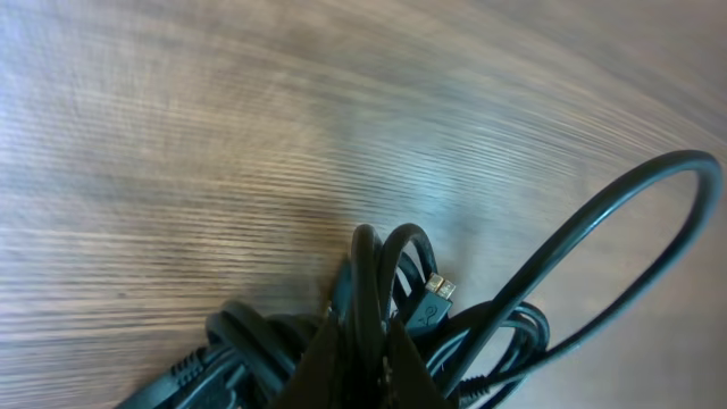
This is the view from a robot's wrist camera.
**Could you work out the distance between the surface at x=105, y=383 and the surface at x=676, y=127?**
34.5 cm

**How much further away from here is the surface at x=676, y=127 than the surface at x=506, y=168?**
5.3 cm

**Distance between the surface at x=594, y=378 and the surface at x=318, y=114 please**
32.5 cm

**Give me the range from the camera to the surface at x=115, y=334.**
13.5 cm

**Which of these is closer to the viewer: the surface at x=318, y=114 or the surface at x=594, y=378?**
The surface at x=318, y=114

